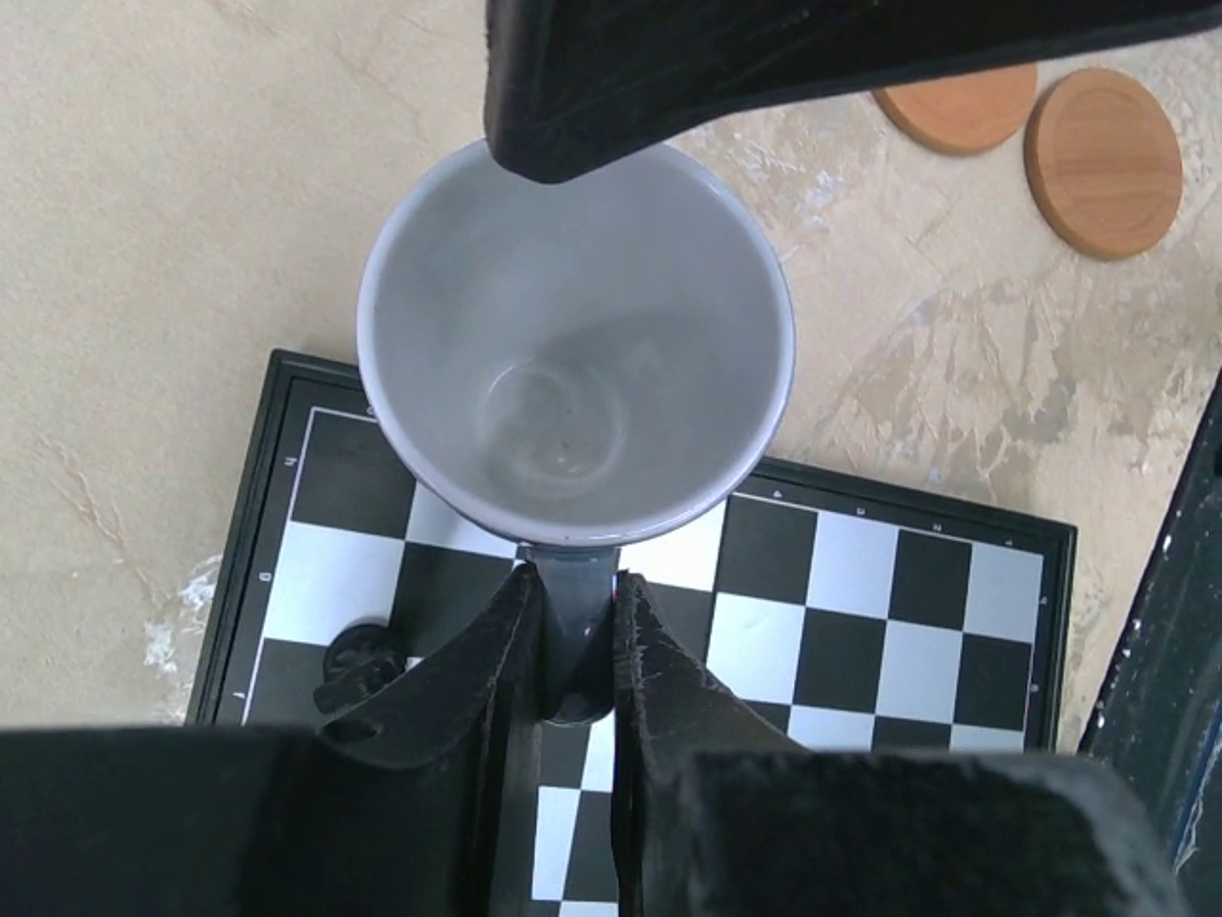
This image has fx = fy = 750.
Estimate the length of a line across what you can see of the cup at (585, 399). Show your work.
Physical size ≈ 6.5 cm
Edge pixels: (432, 489), (785, 283)
Size in the image = √((785 - 432)² + (489 - 283)²) = 409 px
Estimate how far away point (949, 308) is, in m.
0.325
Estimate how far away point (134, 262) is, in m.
0.238
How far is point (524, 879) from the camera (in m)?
0.103
